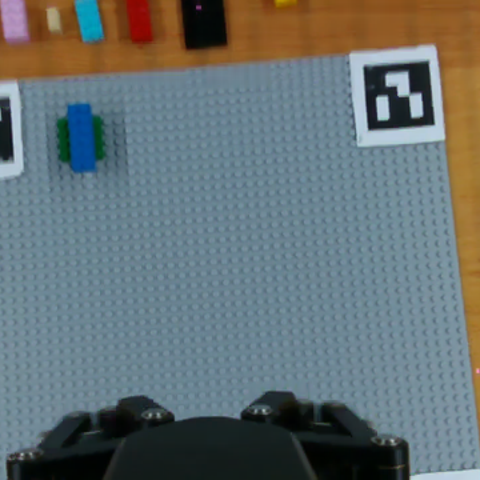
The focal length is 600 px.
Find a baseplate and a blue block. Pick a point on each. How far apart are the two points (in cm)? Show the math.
Baseplate: at (214, 274), depth ≈ 44.5 cm
Blue block: at (80, 120), depth ≈ 43.5 cm
Offset in the image plane ≈ 14.7 cm
Depth offset = 44.5 - 43.5 = 1.0 cm
Distance = sqrt(offset in the image plane^2 + depth offset^2) = sqrt(14.7^2 + 1.0^2) = 14.7 cm
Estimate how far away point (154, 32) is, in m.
0.463
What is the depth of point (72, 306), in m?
0.445
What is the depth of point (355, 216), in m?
0.448
